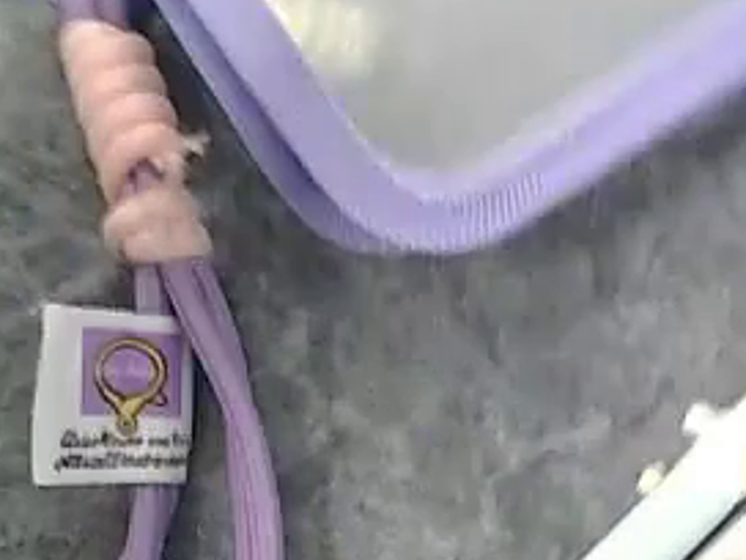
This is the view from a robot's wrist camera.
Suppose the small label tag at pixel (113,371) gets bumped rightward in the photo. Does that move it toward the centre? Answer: yes
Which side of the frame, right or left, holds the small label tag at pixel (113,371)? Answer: left
